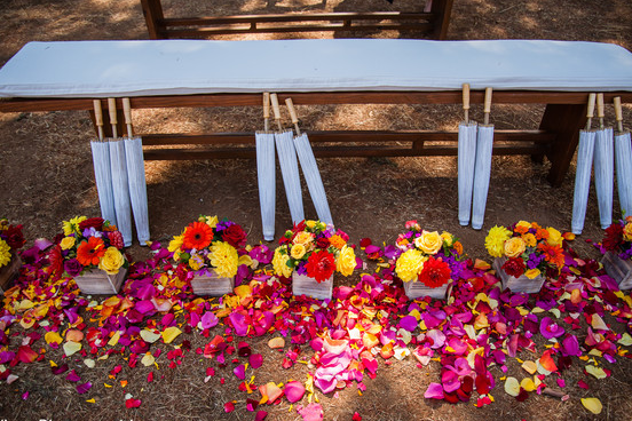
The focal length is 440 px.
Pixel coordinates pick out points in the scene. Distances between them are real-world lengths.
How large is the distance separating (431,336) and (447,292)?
28 centimetres

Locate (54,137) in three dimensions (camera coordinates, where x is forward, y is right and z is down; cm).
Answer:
(345, -200, -55)

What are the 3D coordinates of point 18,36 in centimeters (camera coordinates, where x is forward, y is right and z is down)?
(489, -320, -188)

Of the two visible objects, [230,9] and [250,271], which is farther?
[230,9]

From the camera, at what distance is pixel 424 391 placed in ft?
6.16

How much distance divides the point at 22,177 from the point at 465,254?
9.61 ft

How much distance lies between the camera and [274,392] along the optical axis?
1.85 m

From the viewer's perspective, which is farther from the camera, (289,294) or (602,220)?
(602,220)

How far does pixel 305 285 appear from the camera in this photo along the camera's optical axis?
7.06ft

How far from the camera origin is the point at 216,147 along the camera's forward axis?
346 centimetres

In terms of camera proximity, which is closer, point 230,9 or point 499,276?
point 499,276

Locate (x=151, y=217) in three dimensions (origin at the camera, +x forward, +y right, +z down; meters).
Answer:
(2.76, -1.01, 0.05)

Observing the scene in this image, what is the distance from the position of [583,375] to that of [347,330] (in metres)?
1.05

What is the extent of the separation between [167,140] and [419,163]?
68.0 inches

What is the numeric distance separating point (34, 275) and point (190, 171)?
3.85 feet

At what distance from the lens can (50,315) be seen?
7.02 feet

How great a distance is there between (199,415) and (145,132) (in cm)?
245

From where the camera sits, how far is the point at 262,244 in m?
2.58

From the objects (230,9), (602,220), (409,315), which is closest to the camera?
(409,315)

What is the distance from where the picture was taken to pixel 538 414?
70.7 inches

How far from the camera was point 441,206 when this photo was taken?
2.85 metres

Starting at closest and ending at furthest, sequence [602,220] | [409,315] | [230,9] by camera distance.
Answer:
[409,315] → [602,220] → [230,9]

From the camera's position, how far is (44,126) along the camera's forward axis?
140 inches
